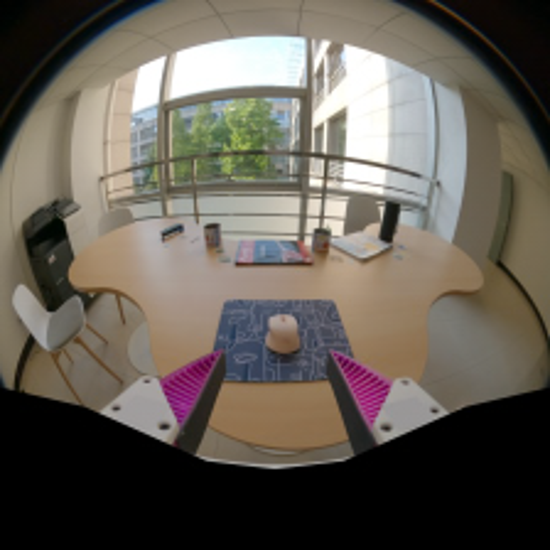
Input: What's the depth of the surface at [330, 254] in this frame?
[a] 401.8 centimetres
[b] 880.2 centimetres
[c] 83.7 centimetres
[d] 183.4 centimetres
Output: c
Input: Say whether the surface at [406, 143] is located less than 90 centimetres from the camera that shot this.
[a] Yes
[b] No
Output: b
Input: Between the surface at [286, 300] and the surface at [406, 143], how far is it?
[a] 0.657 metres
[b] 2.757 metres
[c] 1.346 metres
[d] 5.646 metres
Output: b
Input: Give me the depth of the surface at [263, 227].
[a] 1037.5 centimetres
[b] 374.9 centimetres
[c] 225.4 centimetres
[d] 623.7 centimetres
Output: c
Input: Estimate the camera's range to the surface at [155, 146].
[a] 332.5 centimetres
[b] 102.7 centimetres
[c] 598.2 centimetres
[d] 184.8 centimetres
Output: d
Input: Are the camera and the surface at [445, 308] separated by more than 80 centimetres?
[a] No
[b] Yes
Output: b
